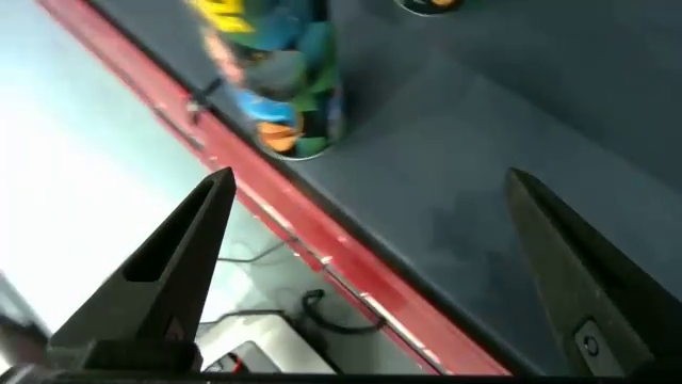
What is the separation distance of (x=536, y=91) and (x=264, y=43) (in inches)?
7.62

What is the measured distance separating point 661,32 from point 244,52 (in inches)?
11.36

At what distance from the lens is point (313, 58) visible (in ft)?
0.517

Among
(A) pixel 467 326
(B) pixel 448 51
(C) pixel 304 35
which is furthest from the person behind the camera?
(B) pixel 448 51

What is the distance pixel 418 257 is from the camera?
8.20 inches

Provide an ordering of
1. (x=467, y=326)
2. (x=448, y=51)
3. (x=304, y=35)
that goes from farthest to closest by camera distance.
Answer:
(x=448, y=51), (x=467, y=326), (x=304, y=35)

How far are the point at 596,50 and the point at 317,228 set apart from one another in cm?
23.2

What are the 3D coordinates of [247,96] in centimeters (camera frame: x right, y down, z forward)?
(-4.6, -5.0, 17.0)

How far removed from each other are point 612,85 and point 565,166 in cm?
7.2

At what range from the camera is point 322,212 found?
0.226 metres

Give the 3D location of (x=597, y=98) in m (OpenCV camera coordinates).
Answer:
(0.170, -0.067, 0.234)

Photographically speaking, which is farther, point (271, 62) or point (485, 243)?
point (485, 243)

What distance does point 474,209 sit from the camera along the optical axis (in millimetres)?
216

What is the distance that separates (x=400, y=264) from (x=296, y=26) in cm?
13.9

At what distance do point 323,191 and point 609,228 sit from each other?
0.170 m

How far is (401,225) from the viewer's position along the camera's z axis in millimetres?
216

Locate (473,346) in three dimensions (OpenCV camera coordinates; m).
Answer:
(0.072, 0.081, 0.194)

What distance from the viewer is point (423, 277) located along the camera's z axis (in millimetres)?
204

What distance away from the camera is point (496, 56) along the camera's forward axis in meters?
0.252

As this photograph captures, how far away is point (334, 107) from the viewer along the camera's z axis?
0.206 meters

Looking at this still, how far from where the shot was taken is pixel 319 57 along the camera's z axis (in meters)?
0.161

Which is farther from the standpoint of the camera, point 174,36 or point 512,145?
point 174,36

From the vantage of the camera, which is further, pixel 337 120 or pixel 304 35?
pixel 337 120
